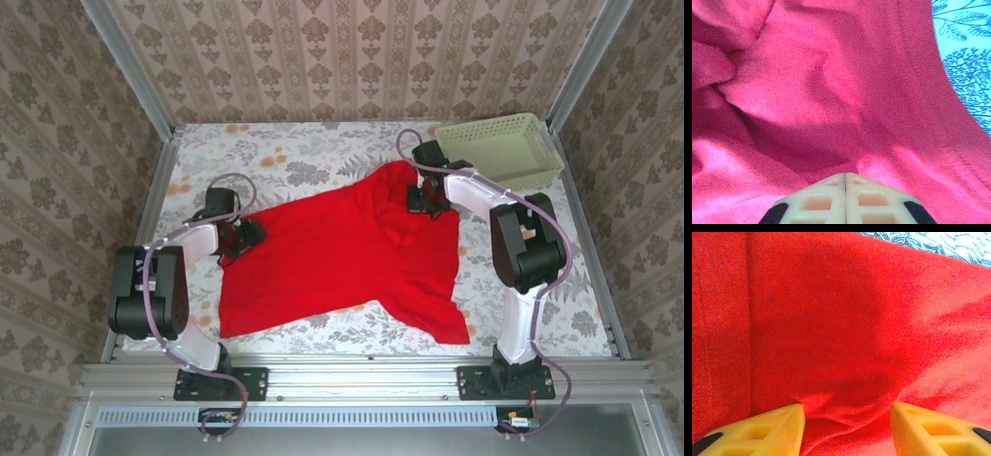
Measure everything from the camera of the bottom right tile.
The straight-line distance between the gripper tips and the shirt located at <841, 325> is 0.04 meters.
